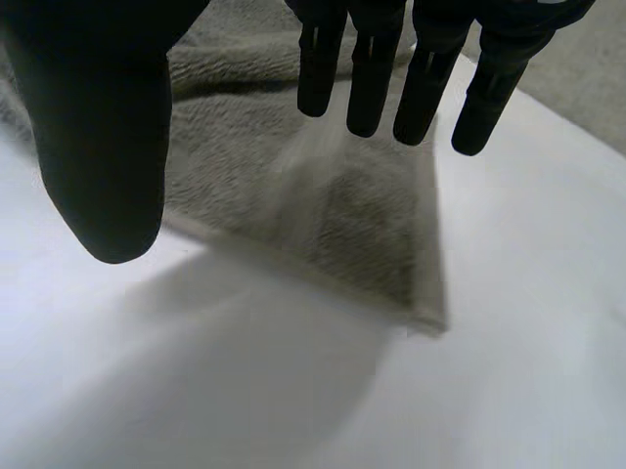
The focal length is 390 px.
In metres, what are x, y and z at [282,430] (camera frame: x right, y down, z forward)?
(-0.009, 0.065, 0.125)

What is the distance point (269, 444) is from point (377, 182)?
163 mm

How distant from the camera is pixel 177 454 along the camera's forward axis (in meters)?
0.112

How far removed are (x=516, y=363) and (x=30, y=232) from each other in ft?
0.697

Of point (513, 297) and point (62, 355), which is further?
point (513, 297)

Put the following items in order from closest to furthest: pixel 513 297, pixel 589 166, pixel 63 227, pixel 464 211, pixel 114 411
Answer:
pixel 114 411
pixel 63 227
pixel 513 297
pixel 464 211
pixel 589 166

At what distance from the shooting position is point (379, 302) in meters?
0.175

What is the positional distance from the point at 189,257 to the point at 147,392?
0.181 feet

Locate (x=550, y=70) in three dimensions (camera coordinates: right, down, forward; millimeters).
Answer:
(329, -220, 522)

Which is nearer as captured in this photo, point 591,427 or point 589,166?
point 591,427

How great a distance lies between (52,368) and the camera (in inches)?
4.60

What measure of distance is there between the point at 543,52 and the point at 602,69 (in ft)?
0.242

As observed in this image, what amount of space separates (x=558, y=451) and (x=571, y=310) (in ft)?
0.309

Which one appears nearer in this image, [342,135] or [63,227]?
[63,227]

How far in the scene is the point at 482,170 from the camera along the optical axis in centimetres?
30.5

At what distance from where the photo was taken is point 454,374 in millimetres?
162

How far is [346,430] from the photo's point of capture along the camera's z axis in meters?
0.131

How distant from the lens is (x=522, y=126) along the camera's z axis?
42.6 cm

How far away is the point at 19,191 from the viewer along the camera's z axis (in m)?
0.151

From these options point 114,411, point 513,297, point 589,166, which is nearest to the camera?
point 114,411

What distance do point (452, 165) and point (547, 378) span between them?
165 mm

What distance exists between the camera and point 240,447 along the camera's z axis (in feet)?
0.386

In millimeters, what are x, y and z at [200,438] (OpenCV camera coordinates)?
(-33, 63, 116)
